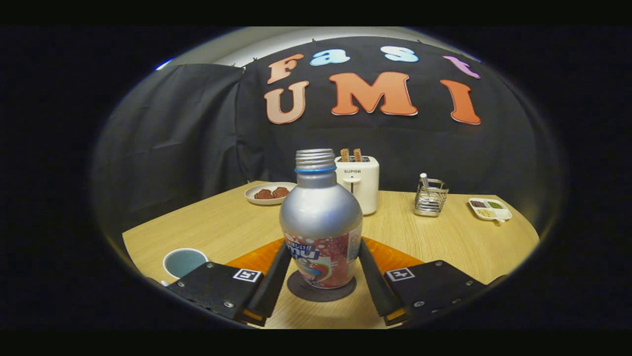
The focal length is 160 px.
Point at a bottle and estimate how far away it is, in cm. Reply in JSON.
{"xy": [321, 211], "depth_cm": 10.4}
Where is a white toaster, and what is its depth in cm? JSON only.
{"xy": [356, 173], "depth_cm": 38.4}
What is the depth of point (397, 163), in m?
0.641
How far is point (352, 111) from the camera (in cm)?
63.3
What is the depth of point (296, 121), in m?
0.759
